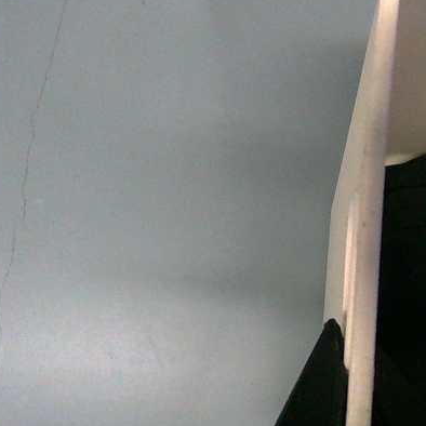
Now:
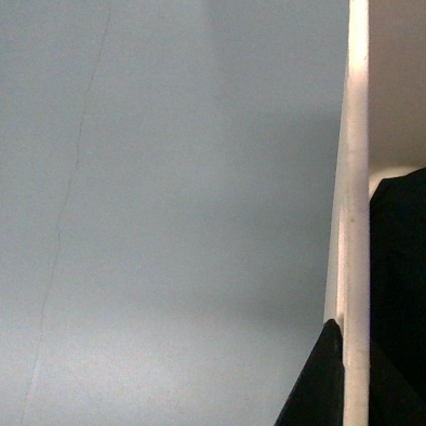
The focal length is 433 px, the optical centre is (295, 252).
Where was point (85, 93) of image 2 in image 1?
[73, 110]
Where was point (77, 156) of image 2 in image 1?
[60, 203]
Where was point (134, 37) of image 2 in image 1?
[143, 29]
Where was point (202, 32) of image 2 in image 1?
[240, 27]
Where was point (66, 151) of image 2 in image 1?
[45, 196]
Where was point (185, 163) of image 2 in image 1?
[212, 223]
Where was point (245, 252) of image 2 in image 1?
[294, 359]
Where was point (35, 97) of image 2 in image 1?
[1, 113]
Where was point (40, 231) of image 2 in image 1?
[8, 312]
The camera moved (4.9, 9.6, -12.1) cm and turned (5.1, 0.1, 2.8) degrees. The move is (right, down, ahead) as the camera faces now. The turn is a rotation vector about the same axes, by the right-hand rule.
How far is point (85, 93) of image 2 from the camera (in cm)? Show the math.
Match in image 1: (73, 110)
Lens distortion: small
With the camera's turn undone = (73, 110) rotated by (-5.1, -0.1, -2.8) degrees = (72, 162)
Shift in y = 162 - 93 = 69 px
Pixels from centre = 162 - 252 = -90 px
Depth = (focal length * move down - pixels from centre * move ahead) / shift = (433 * 9.6 - (-90) * (-12.1)) / 69 = (4156.8 - 1089) / 69 = 3067.8 / 69 = 44.5 cm
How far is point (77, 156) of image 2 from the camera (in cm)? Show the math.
Match in image 1: (60, 203)
Lens distortion: small
With the camera's turn undone = (60, 203) rotated by (-5.1, -0.1, -2.8) degrees = (59, 253)
Shift in y = 253 - 156 = 97 px
Pixels from centre = 253 - 252 = 1 px
Depth = (focal length * move down - pixels from centre * move ahead) / shift = (433 * 9.6 - 1 * (-12.1)) / 97 = (4156.8 - (-12.1)) / 97 = 4168.9 / 97 = 43.0 cm
